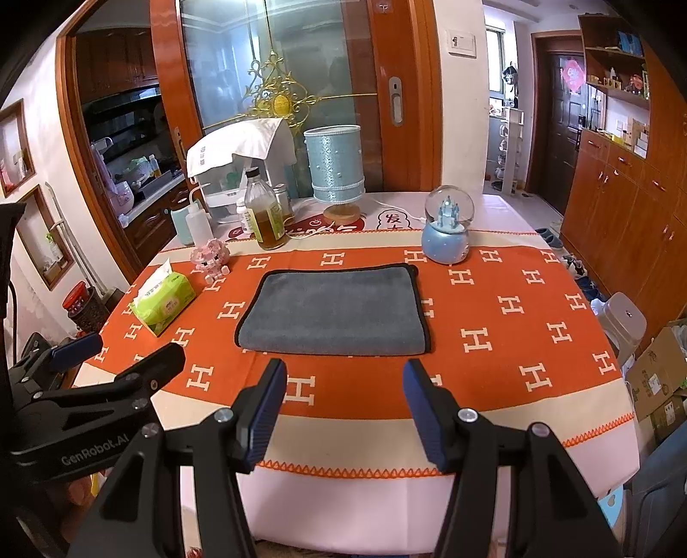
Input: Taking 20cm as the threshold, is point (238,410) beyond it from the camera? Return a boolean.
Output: False
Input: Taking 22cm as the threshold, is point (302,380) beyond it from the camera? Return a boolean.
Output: True
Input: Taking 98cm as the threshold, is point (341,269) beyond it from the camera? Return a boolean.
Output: False
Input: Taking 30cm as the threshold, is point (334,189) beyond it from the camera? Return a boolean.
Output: True
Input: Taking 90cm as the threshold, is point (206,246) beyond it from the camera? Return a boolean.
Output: False
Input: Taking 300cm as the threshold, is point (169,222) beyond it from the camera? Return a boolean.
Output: False
